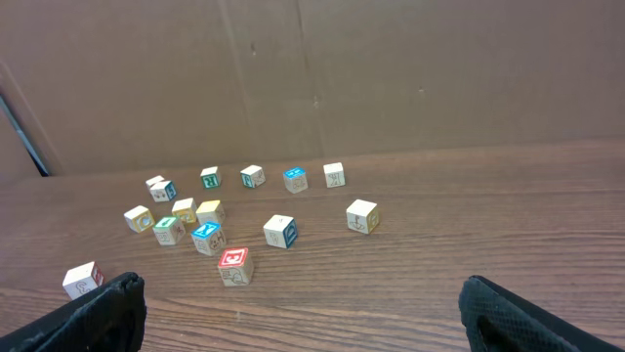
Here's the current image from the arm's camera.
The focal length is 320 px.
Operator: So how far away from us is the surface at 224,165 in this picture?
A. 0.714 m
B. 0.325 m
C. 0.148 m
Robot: A. 0.714 m
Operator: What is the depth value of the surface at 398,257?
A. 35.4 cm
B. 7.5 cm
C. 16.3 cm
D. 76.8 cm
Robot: A. 35.4 cm
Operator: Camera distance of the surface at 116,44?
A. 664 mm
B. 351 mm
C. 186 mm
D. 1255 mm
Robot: A. 664 mm
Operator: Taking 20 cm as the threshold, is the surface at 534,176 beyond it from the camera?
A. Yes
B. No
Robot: A. Yes
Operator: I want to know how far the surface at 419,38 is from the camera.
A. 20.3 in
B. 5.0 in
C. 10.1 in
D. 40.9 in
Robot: A. 20.3 in
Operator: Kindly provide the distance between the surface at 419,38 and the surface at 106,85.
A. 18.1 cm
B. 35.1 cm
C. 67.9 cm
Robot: C. 67.9 cm
